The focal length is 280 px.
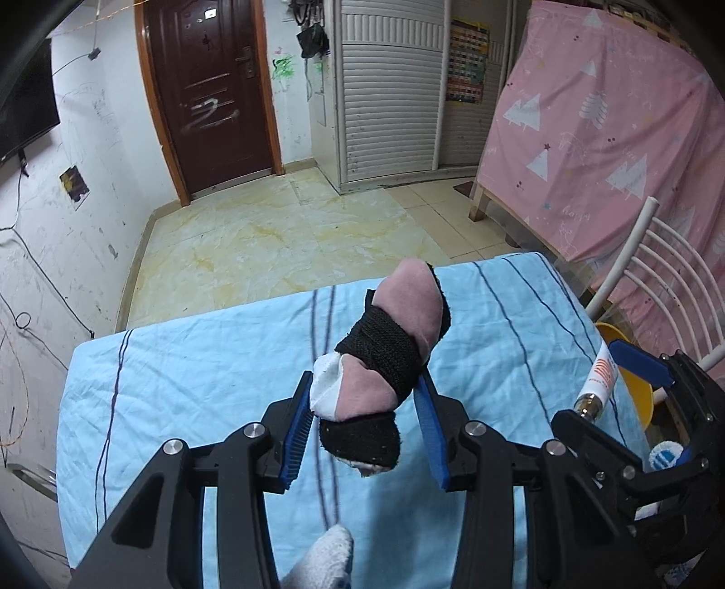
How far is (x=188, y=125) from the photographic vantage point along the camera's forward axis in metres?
1.411

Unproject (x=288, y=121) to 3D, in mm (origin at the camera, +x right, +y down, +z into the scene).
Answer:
(-577, -1442, 1726)

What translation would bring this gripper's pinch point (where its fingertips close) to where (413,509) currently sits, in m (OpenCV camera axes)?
(0.031, 0.090, 0.008)

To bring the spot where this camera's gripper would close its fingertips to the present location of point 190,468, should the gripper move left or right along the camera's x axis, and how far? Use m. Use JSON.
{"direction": "left", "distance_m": 0.052}

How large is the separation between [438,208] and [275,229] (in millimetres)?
1041

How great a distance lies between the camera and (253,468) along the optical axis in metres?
0.063

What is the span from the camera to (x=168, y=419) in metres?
0.167

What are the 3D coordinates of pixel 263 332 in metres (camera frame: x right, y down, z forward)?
(-0.082, 0.019, 0.219)

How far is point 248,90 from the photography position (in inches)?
56.04

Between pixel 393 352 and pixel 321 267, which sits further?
pixel 321 267

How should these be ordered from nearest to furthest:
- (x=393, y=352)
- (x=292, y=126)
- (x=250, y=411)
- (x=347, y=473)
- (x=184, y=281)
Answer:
(x=393, y=352)
(x=347, y=473)
(x=250, y=411)
(x=184, y=281)
(x=292, y=126)

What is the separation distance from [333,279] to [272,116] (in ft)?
4.752

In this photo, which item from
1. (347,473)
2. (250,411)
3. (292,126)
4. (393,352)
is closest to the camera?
(393,352)

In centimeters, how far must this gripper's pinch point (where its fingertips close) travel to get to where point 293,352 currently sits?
9.5

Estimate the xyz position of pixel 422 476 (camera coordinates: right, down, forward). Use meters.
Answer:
(0.037, 0.107, 0.152)

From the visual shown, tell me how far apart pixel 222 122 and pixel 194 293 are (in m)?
1.352

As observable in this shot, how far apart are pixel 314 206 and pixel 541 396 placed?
175.0 cm

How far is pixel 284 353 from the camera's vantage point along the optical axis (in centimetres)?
20.8

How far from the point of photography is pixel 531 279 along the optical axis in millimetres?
256

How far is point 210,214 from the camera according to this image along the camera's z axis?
1.711 meters

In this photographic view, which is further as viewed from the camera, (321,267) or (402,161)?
(402,161)

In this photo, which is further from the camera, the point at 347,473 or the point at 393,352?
the point at 347,473

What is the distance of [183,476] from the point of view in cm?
5.5

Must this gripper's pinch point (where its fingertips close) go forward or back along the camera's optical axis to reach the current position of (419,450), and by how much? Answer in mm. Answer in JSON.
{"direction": "forward", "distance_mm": 33}

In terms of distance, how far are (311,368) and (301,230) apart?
57.74 inches

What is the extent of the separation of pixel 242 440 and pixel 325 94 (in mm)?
1812

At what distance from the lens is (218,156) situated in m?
1.719
